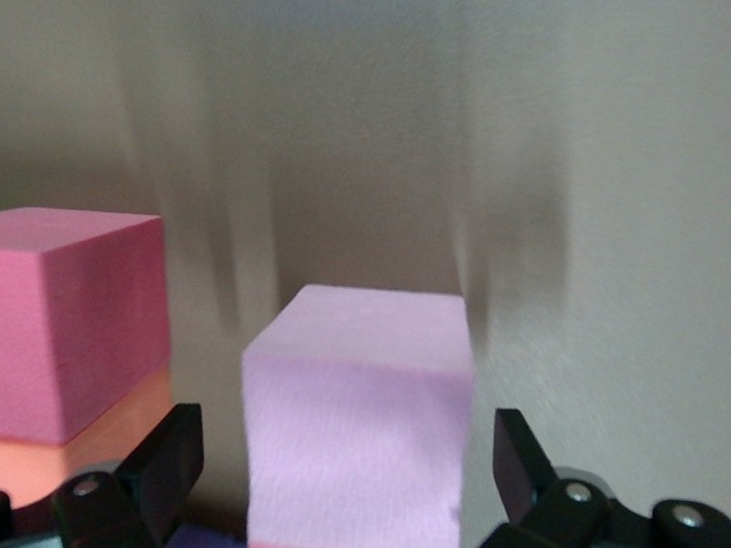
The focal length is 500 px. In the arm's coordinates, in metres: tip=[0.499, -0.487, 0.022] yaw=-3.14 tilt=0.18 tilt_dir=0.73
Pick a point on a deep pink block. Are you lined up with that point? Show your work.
Deep pink block: at (67, 316)
Spot straight below the gripper: (349, 433)
Gap right in the picture ≈ -0.079 m
Gap up in the picture ≈ 0.046 m
Picture right, in the arm's axes = (cos(yaw), sin(yaw)) = (cos(-3.14), sin(-3.14)) = (-1.000, -0.002)
Picture up, in the arm's axes = (-sin(yaw), cos(yaw)) = (0.002, -1.000)
Move = gap right · picture right + gap up · picture up = -0.079 · (-1.000, -0.002) + 0.046 · (0.002, -1.000) = (0.079, -0.046) m
Target = tip + move = (0.499, -0.487) + (0.079, -0.046) = (0.578, -0.533) m
Length of the move = √(0.079² + (-0.046)²) = 0.091 m
Lined up (within 0.02 m)? 0.091 ≥ 0.02, so no
